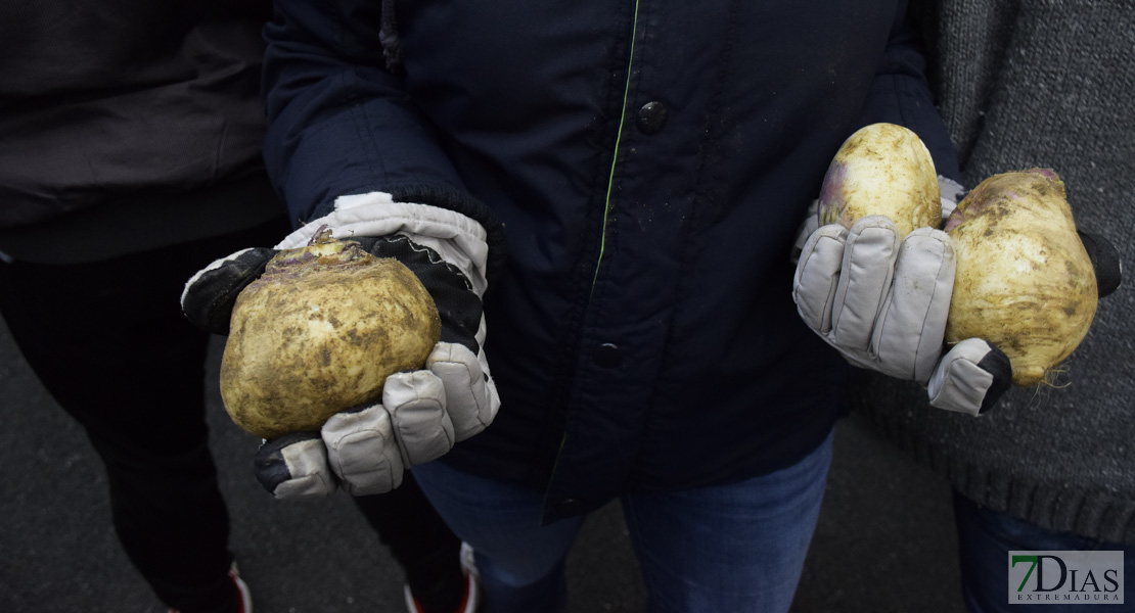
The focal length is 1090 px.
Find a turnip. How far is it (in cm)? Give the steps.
Position in the image: (322, 336)
Opposite edges: (225, 401), (413, 276)
Size in the image = √((413 - 225)² + (401 - 276)²) = 226 px
Real size ≈ 12.9 cm
Distance = focal length · real size / size in the image = 1090 · 12.9 / 226 = 62.2 cm
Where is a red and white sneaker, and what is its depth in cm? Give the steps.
Position in the image: (468, 590)
Opposite edges: (409, 611), (479, 574)
Size in the image = √((479 - 409)² + (611 - 574)²) = 79 px
Real size ≈ 8.6 cm
Distance = focal length · real size / size in the image = 1090 · 8.6 / 79 = 118.7 cm
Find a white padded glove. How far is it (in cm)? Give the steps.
Position in the image: (406, 394)
Opposite edges: (350, 491), (415, 204)
Size in the image = √((415 - 350)² + (491 - 204)²) = 294 px
Real size ≈ 16.6 cm
Distance = focal length · real size / size in the image = 1090 · 16.6 / 294 = 61.5 cm
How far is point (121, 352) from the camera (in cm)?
89.3
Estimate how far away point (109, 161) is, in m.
0.801
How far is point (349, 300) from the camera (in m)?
0.625
